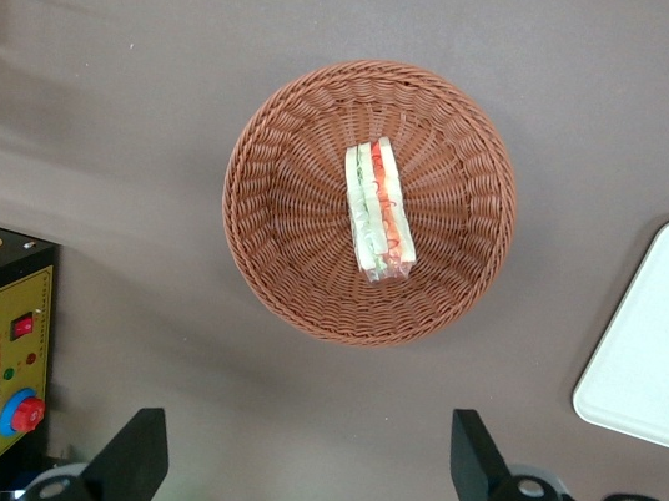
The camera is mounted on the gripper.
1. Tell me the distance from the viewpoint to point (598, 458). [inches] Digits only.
23.3
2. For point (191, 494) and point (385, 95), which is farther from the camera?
point (191, 494)
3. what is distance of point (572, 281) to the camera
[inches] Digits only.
21.1
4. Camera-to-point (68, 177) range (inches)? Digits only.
22.9
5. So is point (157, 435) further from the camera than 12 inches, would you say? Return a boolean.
False
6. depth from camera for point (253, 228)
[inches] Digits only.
20.9
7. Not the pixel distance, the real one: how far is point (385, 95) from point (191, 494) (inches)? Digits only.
23.8
